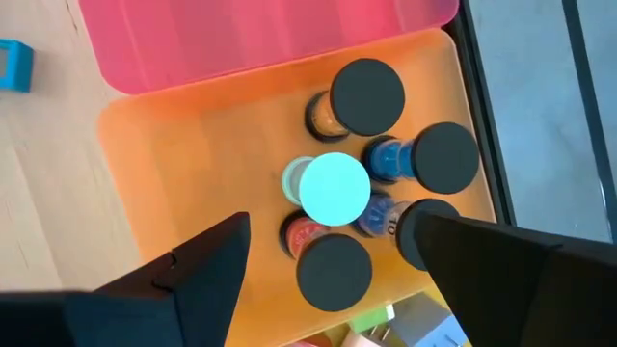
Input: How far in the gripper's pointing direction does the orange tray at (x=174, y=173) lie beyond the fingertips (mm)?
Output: Approximately 150 mm.
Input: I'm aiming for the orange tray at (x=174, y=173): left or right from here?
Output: Left.
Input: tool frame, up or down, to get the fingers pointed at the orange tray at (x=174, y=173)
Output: Down.
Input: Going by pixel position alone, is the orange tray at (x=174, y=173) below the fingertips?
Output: No.
